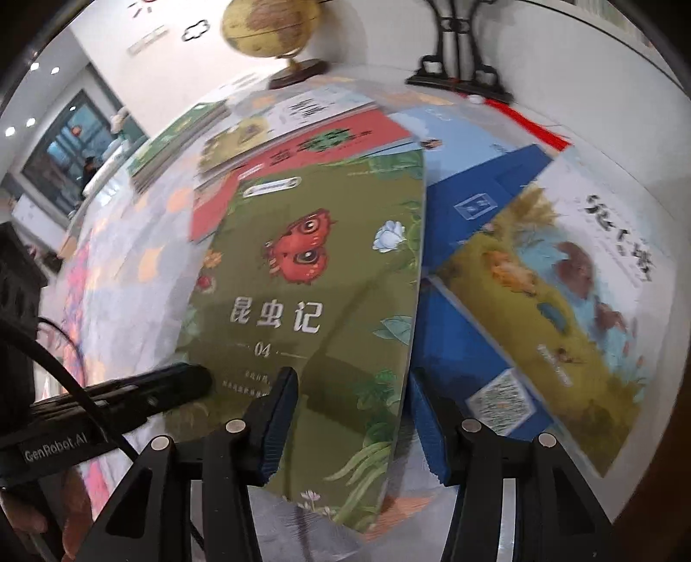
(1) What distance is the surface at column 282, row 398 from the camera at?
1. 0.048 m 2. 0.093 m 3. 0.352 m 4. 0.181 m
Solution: 2
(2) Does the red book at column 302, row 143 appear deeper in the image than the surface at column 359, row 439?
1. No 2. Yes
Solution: 2
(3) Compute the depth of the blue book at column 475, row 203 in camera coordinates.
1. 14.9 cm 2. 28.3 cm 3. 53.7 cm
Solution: 1
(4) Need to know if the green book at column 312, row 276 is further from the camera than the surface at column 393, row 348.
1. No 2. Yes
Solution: 2
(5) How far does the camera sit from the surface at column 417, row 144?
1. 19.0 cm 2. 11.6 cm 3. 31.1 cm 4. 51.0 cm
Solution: 1
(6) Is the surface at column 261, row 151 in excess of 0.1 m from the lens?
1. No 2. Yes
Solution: 2
